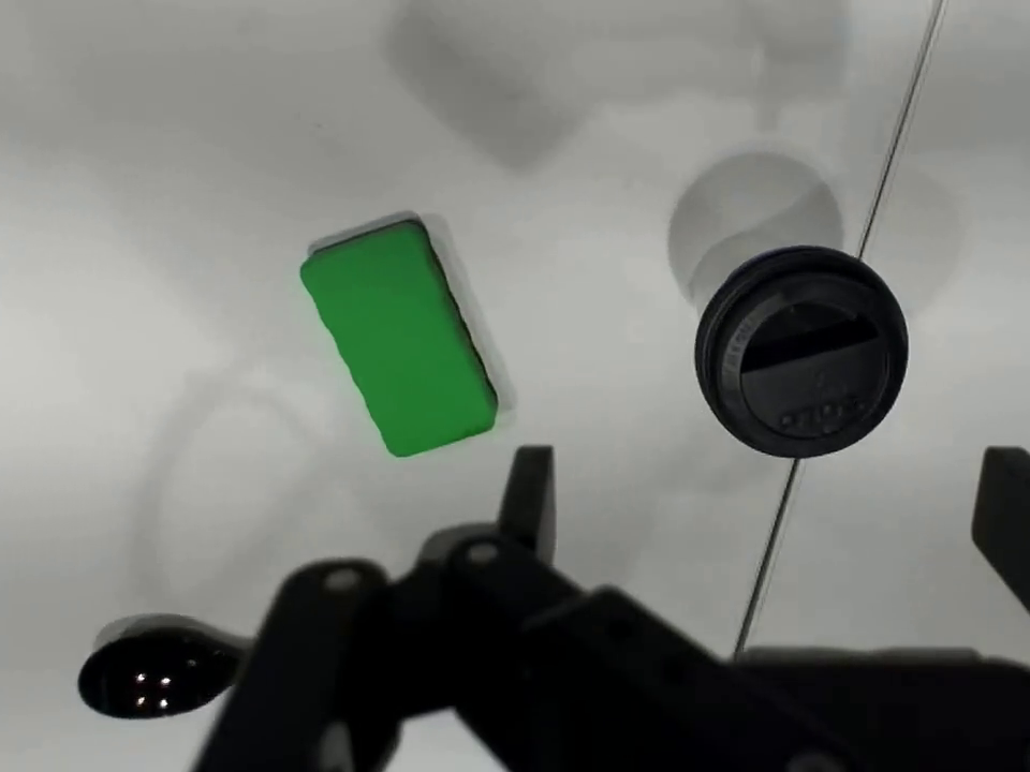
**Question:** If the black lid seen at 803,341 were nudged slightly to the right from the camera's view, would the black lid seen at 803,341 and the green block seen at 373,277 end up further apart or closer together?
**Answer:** further apart

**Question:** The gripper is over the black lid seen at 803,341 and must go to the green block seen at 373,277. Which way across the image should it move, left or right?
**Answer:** left

